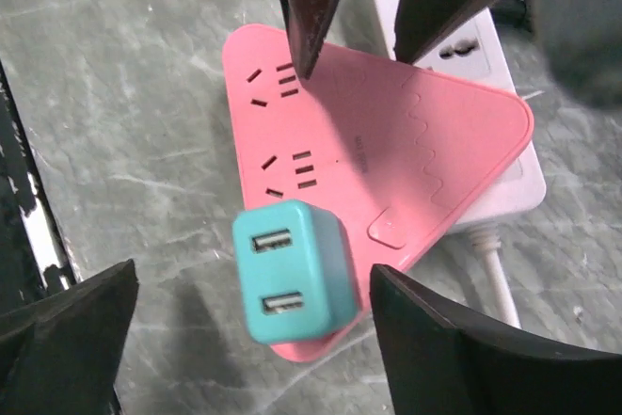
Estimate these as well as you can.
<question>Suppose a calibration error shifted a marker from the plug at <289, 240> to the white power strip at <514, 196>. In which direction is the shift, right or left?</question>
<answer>Right</answer>
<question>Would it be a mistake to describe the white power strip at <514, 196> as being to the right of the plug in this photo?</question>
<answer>No</answer>
